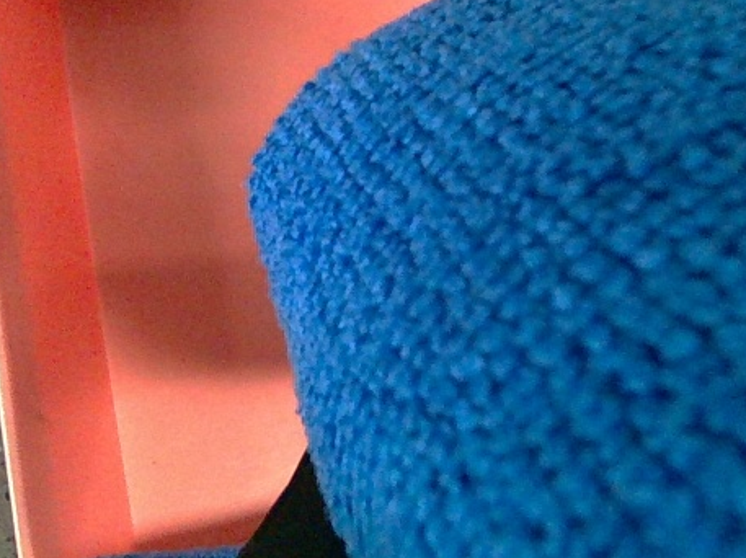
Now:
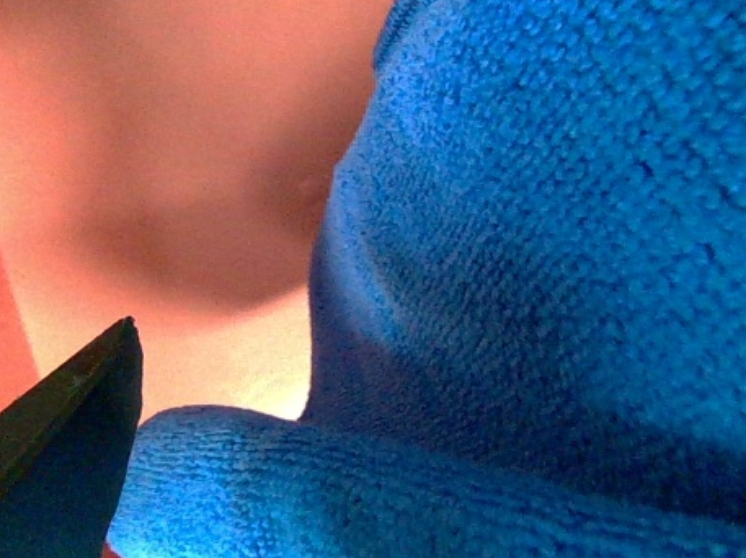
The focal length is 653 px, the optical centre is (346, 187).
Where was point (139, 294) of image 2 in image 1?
[200, 340]
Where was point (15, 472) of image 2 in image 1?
on the gripper
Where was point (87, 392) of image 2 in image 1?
on the gripper
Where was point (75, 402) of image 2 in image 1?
on the gripper
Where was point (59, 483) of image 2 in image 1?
on the gripper
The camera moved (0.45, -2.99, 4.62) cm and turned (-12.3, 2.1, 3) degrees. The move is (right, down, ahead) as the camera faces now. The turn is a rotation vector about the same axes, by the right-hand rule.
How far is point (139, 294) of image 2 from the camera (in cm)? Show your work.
In image 1: (200, 340)
Lens distortion: small
Corrected for the turn = (200, 340) rotated by (12.3, -2.1, -3) degrees = (183, 206)
Shift in y = 206 - 294 = -88 px
Pixels from centre = 206 - 187 = 19 px
Depth = (focal length * move down - pixels from centre * move ahead) / shift = (653 * (-2.99) - 19 * 4.62) / (-88) = (-1952.47 - 87.78) / (-88) = -2040.25 / (-88) = 23.2 cm
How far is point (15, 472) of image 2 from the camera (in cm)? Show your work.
In image 1: it moves with the camera, so can't triangulate
Depth ≈ 6.7 cm
